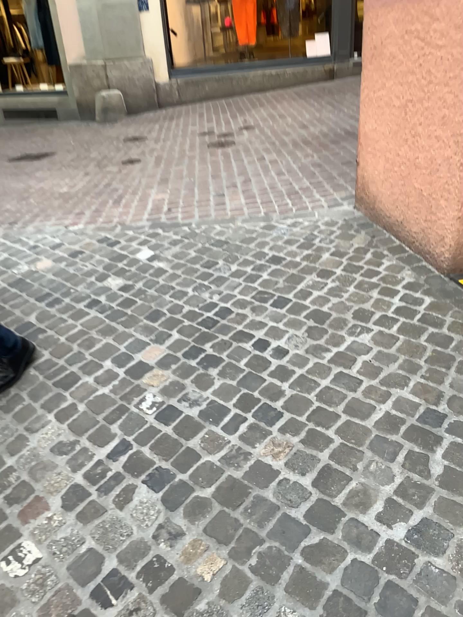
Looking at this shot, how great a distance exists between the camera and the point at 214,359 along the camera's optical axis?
2197 millimetres

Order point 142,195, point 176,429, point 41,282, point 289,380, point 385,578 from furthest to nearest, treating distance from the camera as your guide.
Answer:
1. point 142,195
2. point 41,282
3. point 289,380
4. point 176,429
5. point 385,578

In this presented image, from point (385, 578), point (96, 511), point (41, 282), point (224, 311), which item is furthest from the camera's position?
point (41, 282)

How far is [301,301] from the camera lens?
2484 millimetres

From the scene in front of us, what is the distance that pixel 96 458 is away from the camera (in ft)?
5.94

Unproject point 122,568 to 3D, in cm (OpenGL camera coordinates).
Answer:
(-30, -76, -146)

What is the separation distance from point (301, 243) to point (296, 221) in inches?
13.3

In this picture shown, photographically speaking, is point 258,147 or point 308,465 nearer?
point 308,465

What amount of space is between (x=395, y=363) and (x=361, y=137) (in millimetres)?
1484

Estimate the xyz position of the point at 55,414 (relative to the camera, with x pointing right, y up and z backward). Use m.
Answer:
(-0.69, -0.45, -2.04)

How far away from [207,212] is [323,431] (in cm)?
232

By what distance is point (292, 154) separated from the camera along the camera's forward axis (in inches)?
183

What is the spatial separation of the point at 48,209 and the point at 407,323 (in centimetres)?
313

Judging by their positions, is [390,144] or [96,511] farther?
[390,144]

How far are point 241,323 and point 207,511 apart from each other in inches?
39.2

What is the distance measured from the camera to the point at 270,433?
1.79m

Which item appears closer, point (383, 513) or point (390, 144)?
point (383, 513)

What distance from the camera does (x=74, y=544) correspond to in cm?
154

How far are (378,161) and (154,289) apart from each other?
1.43 meters

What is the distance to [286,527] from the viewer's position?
1479mm

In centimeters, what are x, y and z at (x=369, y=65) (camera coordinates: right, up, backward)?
(75, 128, -278)

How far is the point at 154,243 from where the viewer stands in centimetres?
328

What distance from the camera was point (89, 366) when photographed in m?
2.27
